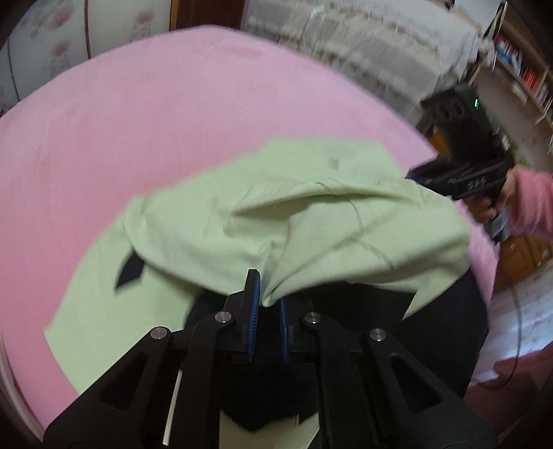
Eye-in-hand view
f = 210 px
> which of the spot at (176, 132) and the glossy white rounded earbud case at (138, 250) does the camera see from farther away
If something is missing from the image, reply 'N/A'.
N/A
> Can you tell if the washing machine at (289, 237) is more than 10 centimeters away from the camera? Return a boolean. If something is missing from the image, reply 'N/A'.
N/A
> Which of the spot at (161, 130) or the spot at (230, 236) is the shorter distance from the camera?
spot at (230, 236)
